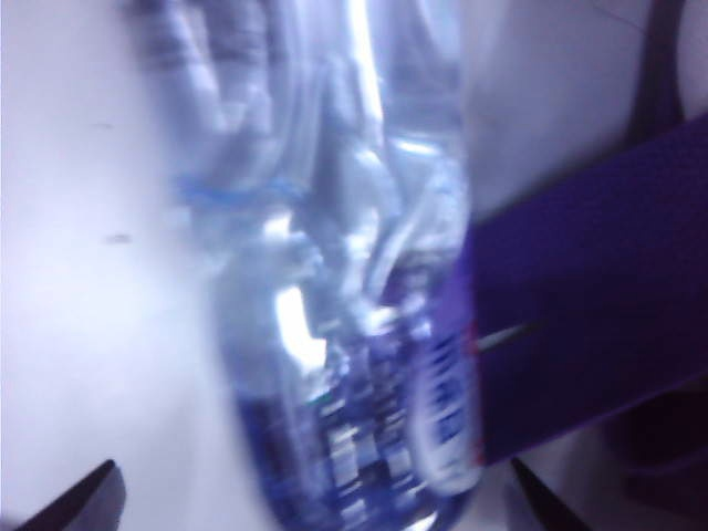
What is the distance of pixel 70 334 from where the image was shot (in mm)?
141

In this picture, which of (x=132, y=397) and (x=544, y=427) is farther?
(x=132, y=397)

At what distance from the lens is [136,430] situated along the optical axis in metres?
0.158

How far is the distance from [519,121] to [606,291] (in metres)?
0.049

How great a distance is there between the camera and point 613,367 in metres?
0.116

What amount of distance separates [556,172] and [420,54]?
50 mm

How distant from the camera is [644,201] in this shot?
0.107m

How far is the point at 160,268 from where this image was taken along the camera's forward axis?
136 mm

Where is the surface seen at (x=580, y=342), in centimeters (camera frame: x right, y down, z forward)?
(5.4, 1.9, 12.4)

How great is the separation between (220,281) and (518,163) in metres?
0.088

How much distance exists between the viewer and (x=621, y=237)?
112 mm

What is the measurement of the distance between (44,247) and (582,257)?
13.3 centimetres

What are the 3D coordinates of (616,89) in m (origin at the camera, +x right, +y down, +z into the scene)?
(0.067, -0.046, 0.132)

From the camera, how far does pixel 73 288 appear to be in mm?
135

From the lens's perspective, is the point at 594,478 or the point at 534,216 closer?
the point at 534,216

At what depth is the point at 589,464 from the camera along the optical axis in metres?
0.193

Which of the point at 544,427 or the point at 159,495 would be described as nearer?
the point at 544,427

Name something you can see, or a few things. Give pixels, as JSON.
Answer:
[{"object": "printed label", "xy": [431, 420]}]
